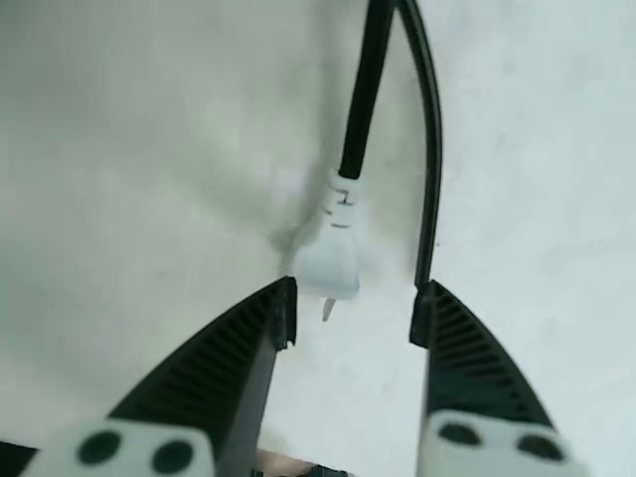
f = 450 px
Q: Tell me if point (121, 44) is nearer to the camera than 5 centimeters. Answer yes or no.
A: no
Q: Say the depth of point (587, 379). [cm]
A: 16.9 centimeters
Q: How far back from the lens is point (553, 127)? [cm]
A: 11.2 centimeters
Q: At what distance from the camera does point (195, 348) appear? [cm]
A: 10.1 centimeters
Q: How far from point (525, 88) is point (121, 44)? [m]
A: 0.095 meters
